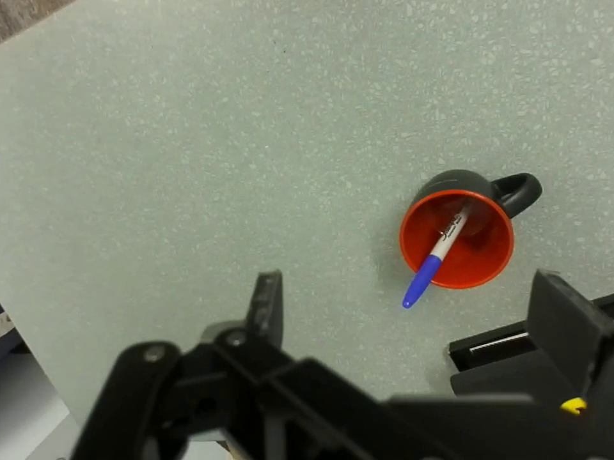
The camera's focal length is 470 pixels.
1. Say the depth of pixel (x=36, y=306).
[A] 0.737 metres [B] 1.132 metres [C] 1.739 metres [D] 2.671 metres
[A]
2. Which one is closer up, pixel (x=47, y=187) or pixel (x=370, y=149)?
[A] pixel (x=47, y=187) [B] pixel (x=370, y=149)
[B]
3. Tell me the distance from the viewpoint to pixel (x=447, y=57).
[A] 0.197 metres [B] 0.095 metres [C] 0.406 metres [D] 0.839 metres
[C]
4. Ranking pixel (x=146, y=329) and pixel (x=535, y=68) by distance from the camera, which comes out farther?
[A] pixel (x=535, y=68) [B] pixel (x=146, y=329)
[B]
